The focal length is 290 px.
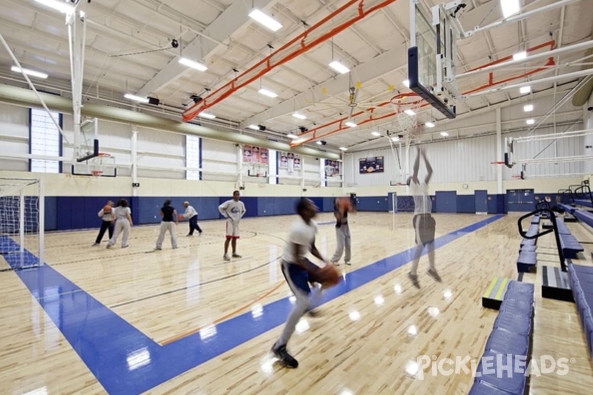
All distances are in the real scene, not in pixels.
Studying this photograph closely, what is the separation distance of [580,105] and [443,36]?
1885 cm

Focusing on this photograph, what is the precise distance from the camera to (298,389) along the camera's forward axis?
2277 millimetres

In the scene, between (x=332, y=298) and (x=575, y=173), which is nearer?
(x=332, y=298)

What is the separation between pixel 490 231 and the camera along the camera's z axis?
479 inches

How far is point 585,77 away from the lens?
12767 millimetres

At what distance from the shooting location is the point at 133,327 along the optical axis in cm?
340

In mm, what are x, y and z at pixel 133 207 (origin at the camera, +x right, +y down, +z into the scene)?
(-9194, 547, 16263)

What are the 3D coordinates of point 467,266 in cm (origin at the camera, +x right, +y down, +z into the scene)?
(361, 146, 611)

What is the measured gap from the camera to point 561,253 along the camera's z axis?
488 centimetres

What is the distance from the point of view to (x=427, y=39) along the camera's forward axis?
4578 mm

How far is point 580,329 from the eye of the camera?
3137mm

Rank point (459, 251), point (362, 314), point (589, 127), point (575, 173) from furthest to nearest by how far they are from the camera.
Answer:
point (575, 173) → point (589, 127) → point (459, 251) → point (362, 314)

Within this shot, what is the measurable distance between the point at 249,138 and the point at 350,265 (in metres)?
15.0

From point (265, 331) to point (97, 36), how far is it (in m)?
12.2

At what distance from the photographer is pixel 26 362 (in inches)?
107

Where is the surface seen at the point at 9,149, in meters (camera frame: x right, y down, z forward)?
(-12.77, -2.14, 12.85)

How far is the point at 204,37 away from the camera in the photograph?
1045 centimetres

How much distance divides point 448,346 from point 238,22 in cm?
1020

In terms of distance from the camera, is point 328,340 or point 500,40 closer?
point 328,340

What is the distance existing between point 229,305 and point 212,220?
16636 mm

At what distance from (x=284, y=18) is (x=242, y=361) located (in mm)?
10657

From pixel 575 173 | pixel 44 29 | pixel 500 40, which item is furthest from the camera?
pixel 575 173

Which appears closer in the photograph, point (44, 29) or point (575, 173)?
point (44, 29)
